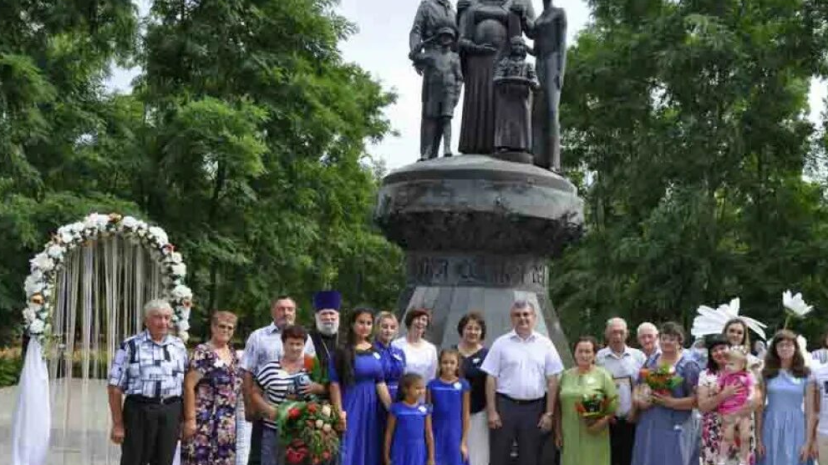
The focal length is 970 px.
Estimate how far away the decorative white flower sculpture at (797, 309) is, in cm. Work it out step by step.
Edge pixels: (787, 290), (787, 329)
Actual span ≈ 30.0 cm
Apparent span = 329 − 290 = 39 px
Depth = focal length × actual span ÷ apparent span = 970 × 30.0 ÷ 39 = 746.2 cm
